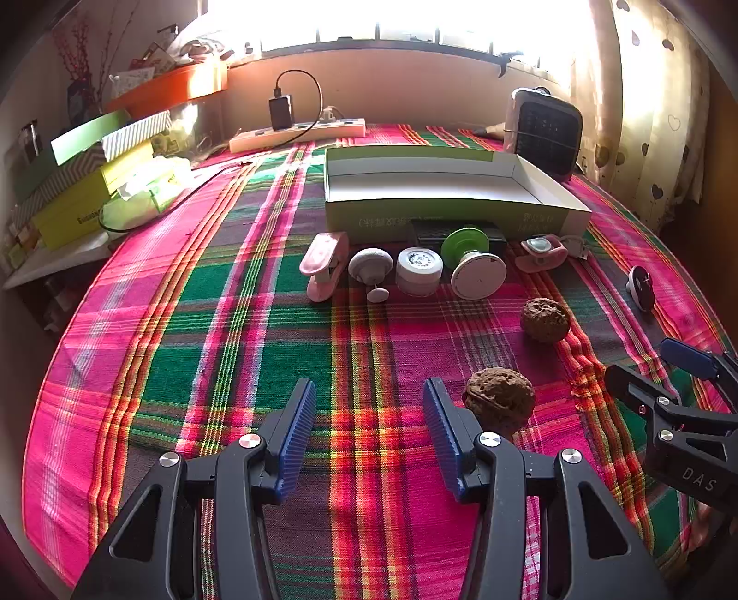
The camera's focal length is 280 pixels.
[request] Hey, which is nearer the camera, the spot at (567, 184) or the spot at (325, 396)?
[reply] The spot at (325, 396)
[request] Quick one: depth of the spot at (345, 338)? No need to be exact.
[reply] About 15 centimeters
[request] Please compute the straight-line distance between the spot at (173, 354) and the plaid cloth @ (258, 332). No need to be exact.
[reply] About 6 centimeters
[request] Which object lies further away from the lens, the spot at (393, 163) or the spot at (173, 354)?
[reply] The spot at (393, 163)
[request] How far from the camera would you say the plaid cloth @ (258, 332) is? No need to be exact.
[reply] About 15 centimeters
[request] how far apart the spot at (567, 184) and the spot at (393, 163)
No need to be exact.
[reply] About 30 centimeters
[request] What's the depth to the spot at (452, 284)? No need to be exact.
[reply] About 16 centimeters
